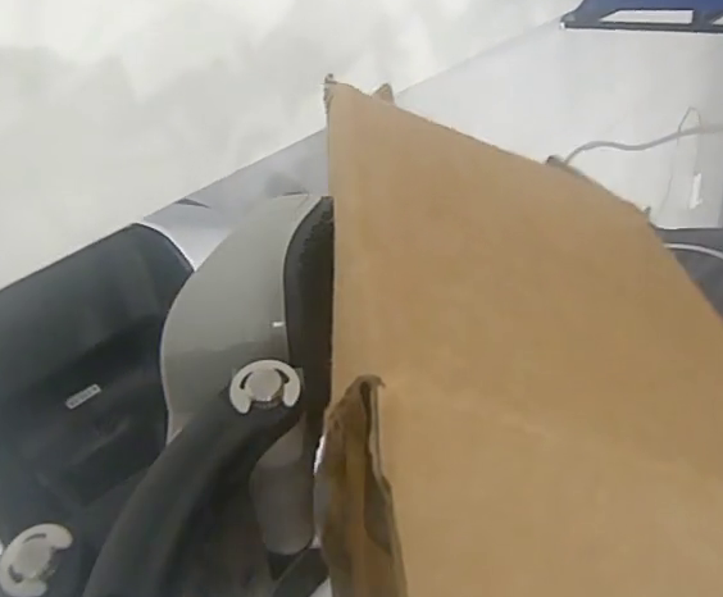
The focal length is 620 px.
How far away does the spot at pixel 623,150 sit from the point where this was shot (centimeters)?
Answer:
261.5
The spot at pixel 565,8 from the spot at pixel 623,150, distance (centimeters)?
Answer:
232.7
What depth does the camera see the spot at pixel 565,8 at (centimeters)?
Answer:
52.3
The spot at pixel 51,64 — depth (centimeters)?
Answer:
22.1
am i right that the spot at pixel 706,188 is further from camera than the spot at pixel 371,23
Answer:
Yes.
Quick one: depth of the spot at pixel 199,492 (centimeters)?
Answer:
7.7
